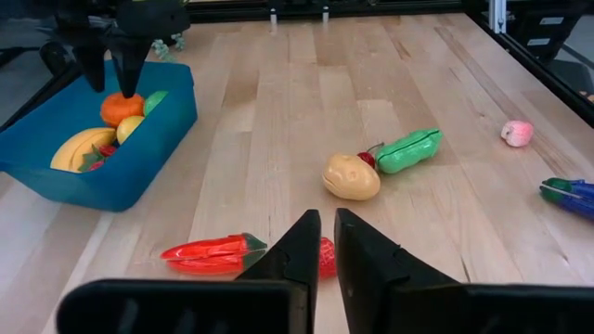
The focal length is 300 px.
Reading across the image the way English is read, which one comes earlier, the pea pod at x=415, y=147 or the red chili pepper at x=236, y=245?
the red chili pepper

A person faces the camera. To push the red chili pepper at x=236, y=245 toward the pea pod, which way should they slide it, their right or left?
left

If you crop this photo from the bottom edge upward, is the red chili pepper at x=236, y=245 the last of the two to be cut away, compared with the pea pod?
no

